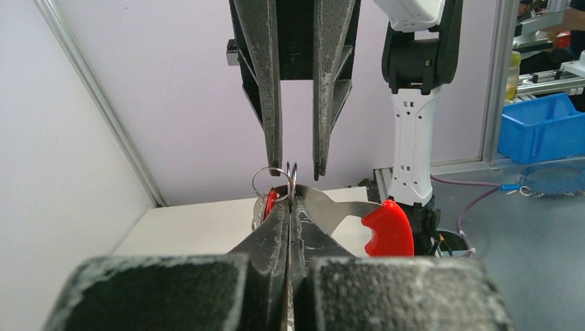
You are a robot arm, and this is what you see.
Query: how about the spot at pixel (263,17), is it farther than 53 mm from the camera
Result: Yes.
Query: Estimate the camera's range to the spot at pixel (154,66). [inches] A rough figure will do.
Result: Its depth is about 31 in.
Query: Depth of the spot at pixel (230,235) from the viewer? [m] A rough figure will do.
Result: Approximately 0.78 m.
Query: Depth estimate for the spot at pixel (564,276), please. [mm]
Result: Its depth is about 490 mm.
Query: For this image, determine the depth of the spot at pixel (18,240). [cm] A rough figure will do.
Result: I'd say 61 cm.
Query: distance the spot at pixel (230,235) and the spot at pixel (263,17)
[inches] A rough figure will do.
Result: Close to 28 in.
